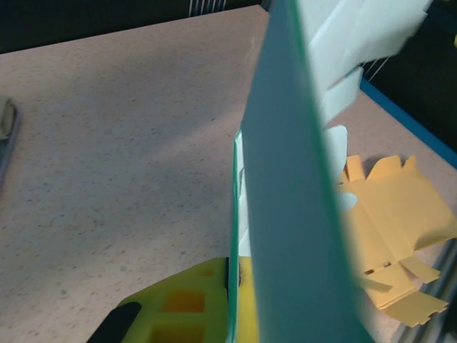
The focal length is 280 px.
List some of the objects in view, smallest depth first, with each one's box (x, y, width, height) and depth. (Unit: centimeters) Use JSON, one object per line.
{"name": "gray tray", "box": [0, 109, 21, 82], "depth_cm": 36.2}
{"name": "yellow flattened cardboard box", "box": [339, 156, 118, 171], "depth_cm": 47.8}

